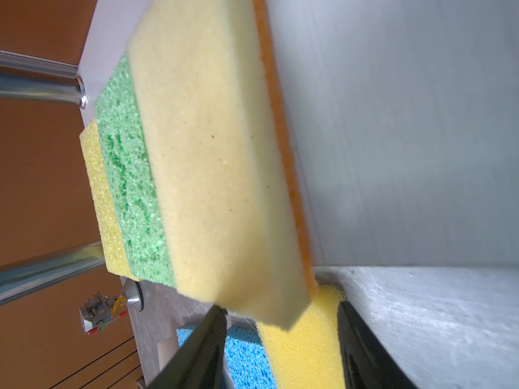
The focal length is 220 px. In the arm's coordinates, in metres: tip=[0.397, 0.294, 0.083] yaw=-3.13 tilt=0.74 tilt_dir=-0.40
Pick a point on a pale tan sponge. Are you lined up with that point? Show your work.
Pale tan sponge: at (201, 50)
Where the gripper would land if lowered straight down: (280, 311)
Error right in the picture: about -0.014 m
Error up in the picture: about 0.094 m
Picture right, in the arm's axes = (cos(yaw), sin(yaw)) = (cos(-3.13), sin(-3.13)) = (-1.000, -0.012)
Picture up, in the arm's axes = (-sin(yaw), cos(yaw)) = (0.012, -1.000)
Move = error right * picture right + error up * picture up = -0.014 * (-1.000, -0.012) + 0.094 * (0.012, -1.000) = (0.015, -0.094) m
Goal = tip + move = (0.397, 0.294) + (0.015, -0.094) = (0.412, 0.200) m
Length of the move = sqrt(0.015^2 + (-0.094)^2) = 0.095 m
Lined up (within 0.02 m)? 0.095 >= 0.02, so no
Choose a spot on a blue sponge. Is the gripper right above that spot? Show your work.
Blue sponge: at (244, 350)
Where the gripper would land if lowered straight down: (280, 311)
Error right in the picture: about -0.082 m
Error up in the picture: about -0.111 m
Picture right, in the arm's axes = (cos(yaw), sin(yaw)) = (cos(-3.13), sin(-3.13)) = (-1.000, -0.012)
Picture up, in the arm's axes = (-sin(yaw), cos(yaw)) = (0.012, -1.000)
Move = error right * picture right + error up * picture up = -0.082 * (-1.000, -0.012) + (-0.111) * (0.012, -1.000) = (0.081, 0.112) m
Goal = tip + move = (0.397, 0.294) + (0.081, 0.112) = (0.478, 0.406) m
Length of the move = sqrt(0.081^2 + 0.112^2) = 0.138 m
Lined up (within 0.02 m)? 0.138 >= 0.02, so no
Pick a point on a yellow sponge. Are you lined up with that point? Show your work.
Yellow sponge: at (116, 262)
Where the gripper would land if lowered straight down: (280, 311)
Error right in the picture: about -0.161 m
Error up in the picture: about -0.026 m (as if seen from straight overhead; perspective puts the point's pixel above the landing spot)
Picture right, in the arm's axes = (cos(yaw), sin(yaw)) = (cos(-3.13), sin(-3.13)) = (-1.000, -0.012)
Picture up, in the arm's axes = (-sin(yaw), cos(yaw)) = (0.012, -1.000)
Move = error right * picture right + error up * picture up = -0.161 * (-1.000, -0.012) + (-0.026) * (0.012, -1.000) = (0.161, 0.028) m
Goal = tip + move = (0.397, 0.294) + (0.161, 0.028) = (0.558, 0.322) m
Length of the move = sqrt(0.161^2 + 0.028^2) = 0.163 m
Lined up (within 0.02 m)? 0.163 >= 0.02, so no
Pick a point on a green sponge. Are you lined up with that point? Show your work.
Green sponge: at (121, 133)
Where the gripper would land if lowered straight down: (280, 311)
Error right in the picture: about -0.098 m
Error up in the picture: about 0.073 m
Picture right, in the arm's axes = (cos(yaw), sin(yaw)) = (cos(-3.13), sin(-3.13)) = (-1.000, -0.012)
Picture up, in the arm's axes = (-sin(yaw), cos(yaw)) = (0.012, -1.000)
Move = error right * picture right + error up * picture up = -0.098 * (-1.000, -0.012) + 0.073 * (0.012, -1.000) = (0.099, -0.072) m
Goal = tip + move = (0.397, 0.294) + (0.099, -0.072) = (0.496, 0.222) m
Length of the move = sqrt(0.099^2 + (-0.072)^2) = 0.122 m
Lined up (within 0.02 m)? 0.122 >= 0.02, so no
